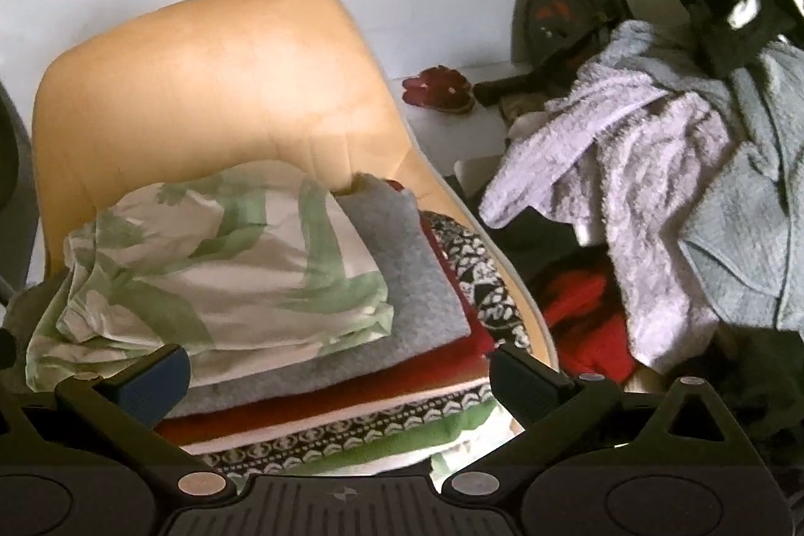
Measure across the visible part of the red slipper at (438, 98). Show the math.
Actual size ~ 27.2 cm
Edge pixels: (403, 93), (475, 105)
Apparent size = sqrt((475 - 403)**2 + (105 - 93)**2) = 73 px
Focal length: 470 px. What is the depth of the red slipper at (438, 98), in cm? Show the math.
Depth = focal length * actual size / apparent size = 470 * 27.2 / 73 = 175.1 cm
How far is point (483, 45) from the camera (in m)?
1.725
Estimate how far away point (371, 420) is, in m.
0.363
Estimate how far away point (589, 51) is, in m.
1.243
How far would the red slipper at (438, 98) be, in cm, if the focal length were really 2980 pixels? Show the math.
Depth = focal length * actual size / apparent size = 2980 * 27.2 / 73 = 1110.4 cm
